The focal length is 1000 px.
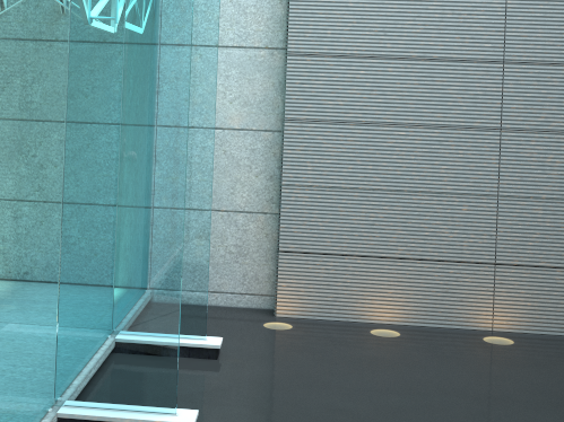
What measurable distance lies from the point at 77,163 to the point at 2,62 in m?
0.73

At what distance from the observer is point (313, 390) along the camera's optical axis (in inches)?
145

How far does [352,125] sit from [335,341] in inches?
39.3

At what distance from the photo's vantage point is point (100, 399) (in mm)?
3111

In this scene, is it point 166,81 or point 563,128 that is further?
point 563,128

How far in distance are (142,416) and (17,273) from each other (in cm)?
71

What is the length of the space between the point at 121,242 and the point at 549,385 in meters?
1.82

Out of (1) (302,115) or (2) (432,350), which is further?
(1) (302,115)

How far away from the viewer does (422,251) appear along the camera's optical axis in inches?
188

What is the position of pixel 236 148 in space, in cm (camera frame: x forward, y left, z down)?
(491, 22, -31)

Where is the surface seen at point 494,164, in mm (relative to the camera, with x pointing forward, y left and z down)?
(4720, -973, -221)

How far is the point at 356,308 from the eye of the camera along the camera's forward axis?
15.7 ft

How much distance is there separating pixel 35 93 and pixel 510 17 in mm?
2676

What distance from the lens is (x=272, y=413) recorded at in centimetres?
339

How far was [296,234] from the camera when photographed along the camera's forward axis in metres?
4.76

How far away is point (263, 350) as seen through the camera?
4.20m

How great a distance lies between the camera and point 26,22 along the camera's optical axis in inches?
98.9

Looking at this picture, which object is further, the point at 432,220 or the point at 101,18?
the point at 432,220

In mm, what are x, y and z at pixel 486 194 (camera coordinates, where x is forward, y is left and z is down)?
(4736, -936, -82)

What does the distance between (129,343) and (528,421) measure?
1.37 m

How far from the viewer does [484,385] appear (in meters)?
3.90

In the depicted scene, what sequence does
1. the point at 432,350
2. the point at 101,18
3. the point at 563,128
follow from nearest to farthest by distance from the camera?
1. the point at 101,18
2. the point at 432,350
3. the point at 563,128

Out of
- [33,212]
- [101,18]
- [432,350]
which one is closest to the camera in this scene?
[33,212]
